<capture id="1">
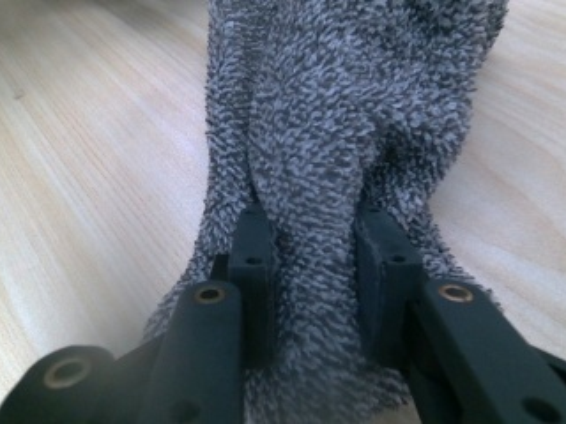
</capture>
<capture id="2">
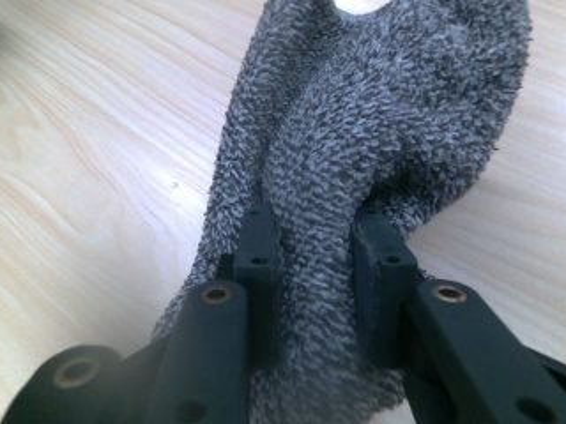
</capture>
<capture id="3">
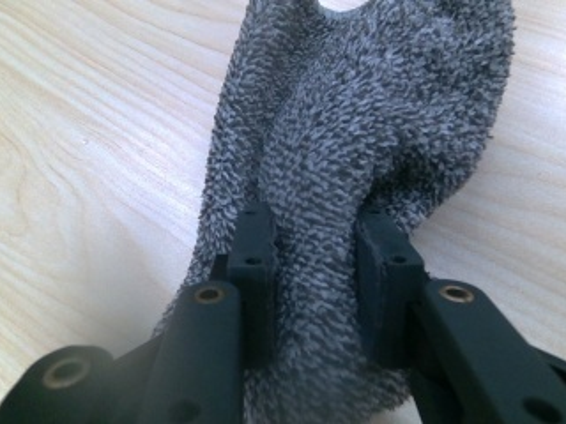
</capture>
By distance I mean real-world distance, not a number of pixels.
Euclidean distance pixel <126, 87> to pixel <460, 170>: 6 in
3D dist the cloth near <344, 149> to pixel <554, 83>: 5 in
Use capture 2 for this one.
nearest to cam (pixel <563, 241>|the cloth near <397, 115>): the cloth near <397, 115>
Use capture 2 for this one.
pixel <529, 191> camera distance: 7 in
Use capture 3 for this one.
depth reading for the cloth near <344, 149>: 4 in
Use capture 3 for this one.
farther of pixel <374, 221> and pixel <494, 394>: pixel <374, 221>
